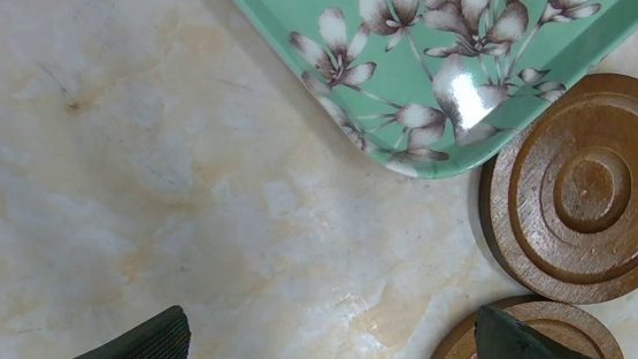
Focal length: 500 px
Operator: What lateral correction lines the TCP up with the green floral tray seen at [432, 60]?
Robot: right 1.8 inches
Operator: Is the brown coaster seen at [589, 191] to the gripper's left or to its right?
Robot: right
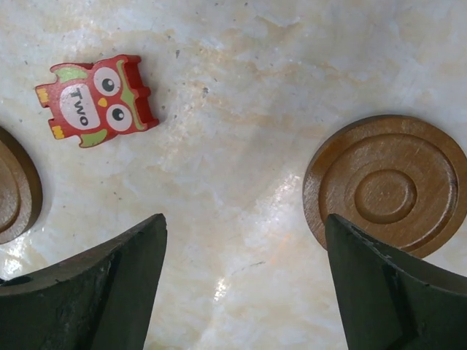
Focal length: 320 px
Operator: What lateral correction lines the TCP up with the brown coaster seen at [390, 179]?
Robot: right 3.7 inches
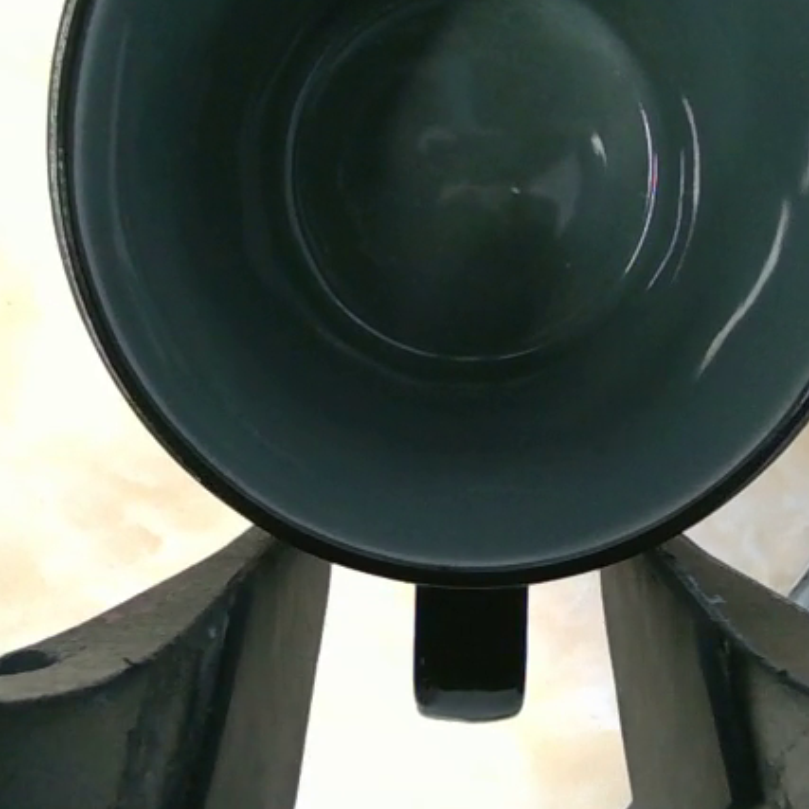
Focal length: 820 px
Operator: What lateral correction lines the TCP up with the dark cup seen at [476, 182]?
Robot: right 0.1 inches
